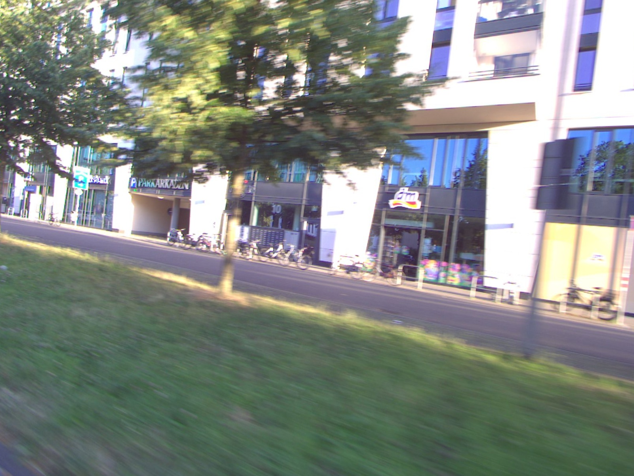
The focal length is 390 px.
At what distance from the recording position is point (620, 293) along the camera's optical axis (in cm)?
1493

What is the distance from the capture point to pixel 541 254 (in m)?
5.37

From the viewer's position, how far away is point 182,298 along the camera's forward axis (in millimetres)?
7017

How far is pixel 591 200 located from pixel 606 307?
4956mm

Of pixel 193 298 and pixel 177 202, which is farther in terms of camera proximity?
pixel 177 202

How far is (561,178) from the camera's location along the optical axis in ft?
17.6

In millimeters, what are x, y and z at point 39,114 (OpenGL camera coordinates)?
(-8637, 3701, -12129)

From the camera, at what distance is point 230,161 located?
7658 mm

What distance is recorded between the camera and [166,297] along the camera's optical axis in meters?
7.16

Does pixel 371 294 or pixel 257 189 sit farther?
pixel 257 189

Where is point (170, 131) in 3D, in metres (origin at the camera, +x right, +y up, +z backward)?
(-2.23, 1.55, -5.93)

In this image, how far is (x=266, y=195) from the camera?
2369 centimetres

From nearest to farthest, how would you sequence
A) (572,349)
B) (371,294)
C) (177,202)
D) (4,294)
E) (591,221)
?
(4,294) → (572,349) → (371,294) → (591,221) → (177,202)

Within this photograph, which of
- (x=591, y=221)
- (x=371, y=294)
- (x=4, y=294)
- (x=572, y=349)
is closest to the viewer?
(x=4, y=294)

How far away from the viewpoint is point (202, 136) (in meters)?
6.51

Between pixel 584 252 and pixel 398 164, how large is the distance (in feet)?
39.4

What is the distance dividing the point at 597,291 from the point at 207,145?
15.8 m

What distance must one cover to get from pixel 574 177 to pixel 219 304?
571 centimetres

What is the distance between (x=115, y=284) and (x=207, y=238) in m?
18.2

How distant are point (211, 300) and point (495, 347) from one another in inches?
200

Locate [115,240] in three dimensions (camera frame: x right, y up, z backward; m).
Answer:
(-11.79, -0.16, -22.66)

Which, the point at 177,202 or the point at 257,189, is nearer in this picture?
the point at 257,189

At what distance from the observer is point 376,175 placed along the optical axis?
20008mm
